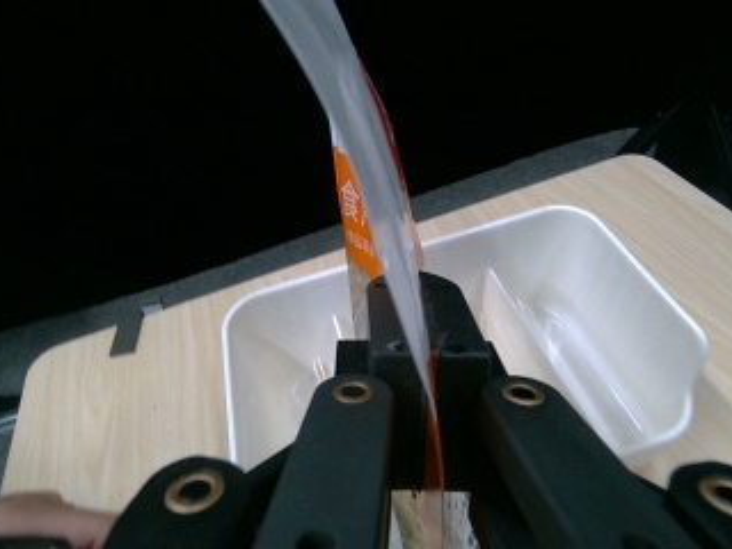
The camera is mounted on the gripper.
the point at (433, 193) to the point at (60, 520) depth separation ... 1.02 m
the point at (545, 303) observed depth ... 0.37 m
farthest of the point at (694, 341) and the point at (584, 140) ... the point at (584, 140)
